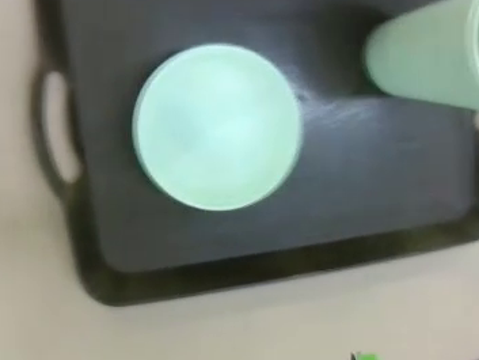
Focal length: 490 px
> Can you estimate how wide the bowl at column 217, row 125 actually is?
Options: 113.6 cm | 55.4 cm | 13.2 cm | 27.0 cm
13.2 cm
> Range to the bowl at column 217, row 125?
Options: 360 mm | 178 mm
360 mm
